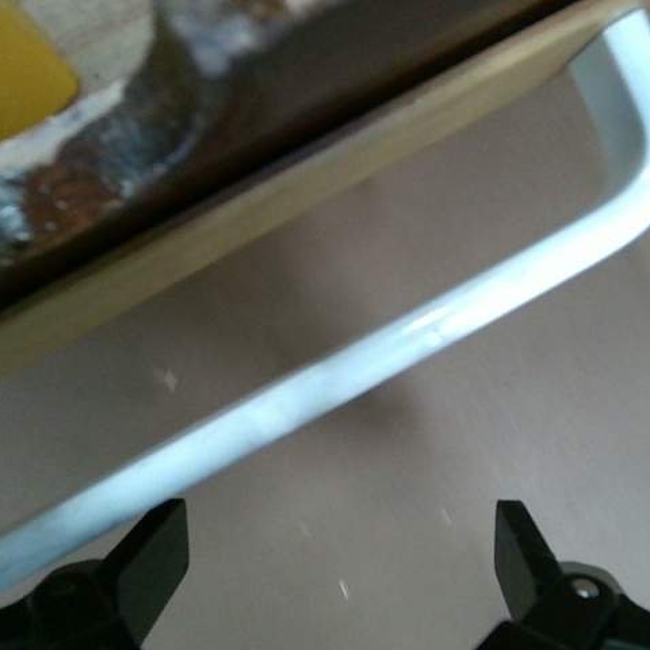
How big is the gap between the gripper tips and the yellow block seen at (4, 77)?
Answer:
16.5 cm
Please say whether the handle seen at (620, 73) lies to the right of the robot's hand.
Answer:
yes
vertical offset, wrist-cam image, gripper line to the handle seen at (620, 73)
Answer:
up 11.9 cm
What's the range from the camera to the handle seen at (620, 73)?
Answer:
10.6 cm
